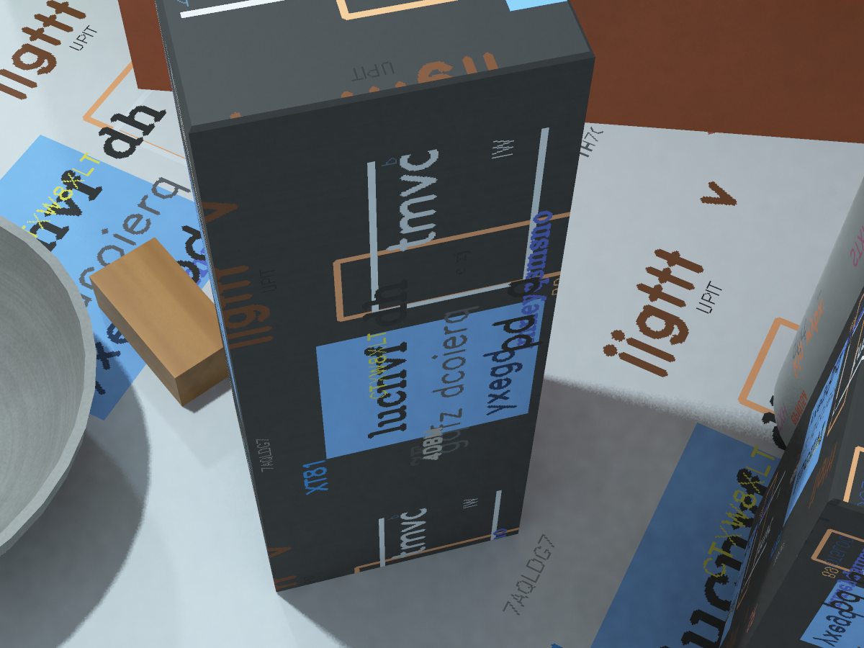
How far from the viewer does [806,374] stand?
385 mm

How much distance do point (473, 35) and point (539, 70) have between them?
0.013 metres

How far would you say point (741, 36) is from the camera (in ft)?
1.461

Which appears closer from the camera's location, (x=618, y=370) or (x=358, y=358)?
(x=358, y=358)

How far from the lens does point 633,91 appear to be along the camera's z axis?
47.0 centimetres

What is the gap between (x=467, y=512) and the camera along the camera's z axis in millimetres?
378

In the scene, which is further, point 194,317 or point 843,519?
point 194,317

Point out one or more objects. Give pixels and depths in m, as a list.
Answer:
- box (381, 255): 0.271 m

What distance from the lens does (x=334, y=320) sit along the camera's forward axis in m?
0.285

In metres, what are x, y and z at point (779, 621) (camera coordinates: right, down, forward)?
(0.074, 0.063, 0.299)

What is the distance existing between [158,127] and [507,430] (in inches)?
7.81

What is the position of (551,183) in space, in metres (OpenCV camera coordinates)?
(0.022, -0.027, 0.266)

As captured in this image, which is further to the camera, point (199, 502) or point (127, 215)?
point (127, 215)

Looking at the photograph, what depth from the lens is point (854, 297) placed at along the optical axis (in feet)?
1.139

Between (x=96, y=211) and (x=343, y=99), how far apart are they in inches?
9.70

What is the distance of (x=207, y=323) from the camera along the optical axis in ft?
1.369

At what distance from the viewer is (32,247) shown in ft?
1.314

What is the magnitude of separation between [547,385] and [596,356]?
19 millimetres
